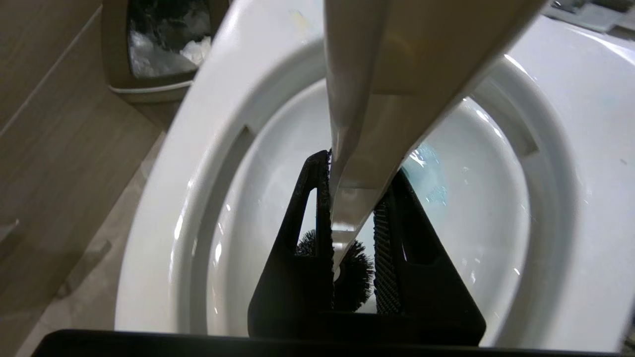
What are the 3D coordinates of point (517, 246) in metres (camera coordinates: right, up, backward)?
(0.186, -0.065, -0.294)

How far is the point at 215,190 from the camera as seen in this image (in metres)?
0.279

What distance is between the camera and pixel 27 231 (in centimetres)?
53.3

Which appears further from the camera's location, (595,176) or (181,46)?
(181,46)

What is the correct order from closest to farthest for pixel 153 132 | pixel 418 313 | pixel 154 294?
pixel 418 313, pixel 154 294, pixel 153 132

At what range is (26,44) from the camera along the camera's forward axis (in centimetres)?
42.1

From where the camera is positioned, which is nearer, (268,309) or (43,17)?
(268,309)

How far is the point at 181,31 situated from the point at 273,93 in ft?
1.214

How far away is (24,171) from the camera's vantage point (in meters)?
0.487

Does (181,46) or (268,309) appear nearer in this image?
(268,309)

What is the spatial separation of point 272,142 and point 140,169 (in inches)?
19.55

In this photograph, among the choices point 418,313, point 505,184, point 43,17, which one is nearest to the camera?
point 418,313

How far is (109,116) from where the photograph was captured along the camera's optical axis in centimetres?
58.4

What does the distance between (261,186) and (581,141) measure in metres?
0.290

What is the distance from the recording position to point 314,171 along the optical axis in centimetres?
11.0

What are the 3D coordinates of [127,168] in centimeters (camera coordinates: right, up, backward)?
(-40.4, 1.9, -67.6)

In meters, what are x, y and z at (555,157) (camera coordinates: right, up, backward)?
(0.195, 0.016, -0.259)

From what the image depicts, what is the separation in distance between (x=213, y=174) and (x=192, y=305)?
107mm

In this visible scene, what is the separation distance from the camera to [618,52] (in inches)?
10.30

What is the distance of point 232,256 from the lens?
30.9cm

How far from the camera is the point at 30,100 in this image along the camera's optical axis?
1.487 ft

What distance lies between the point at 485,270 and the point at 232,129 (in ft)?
0.893

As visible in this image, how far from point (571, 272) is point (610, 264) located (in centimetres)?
2.8
